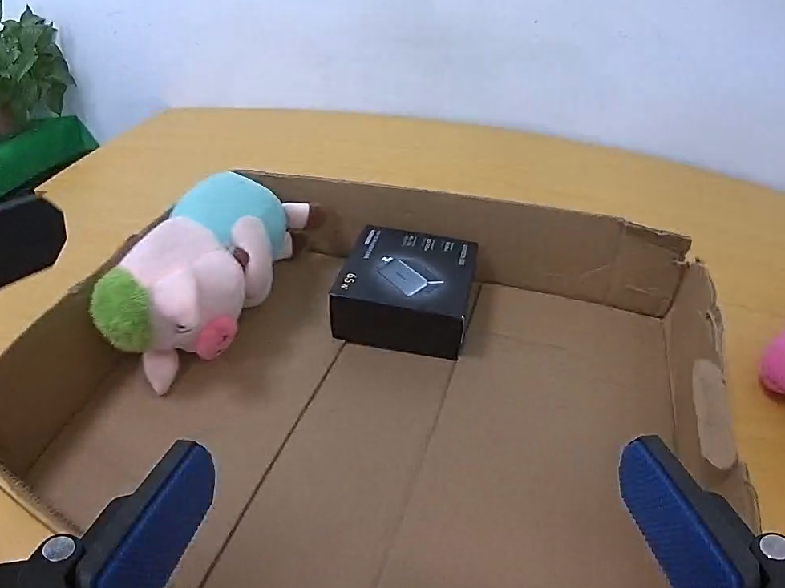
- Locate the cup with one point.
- I don't see the cup anywhere in the frame.
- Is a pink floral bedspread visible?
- No
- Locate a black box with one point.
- (406, 291)
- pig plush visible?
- Yes
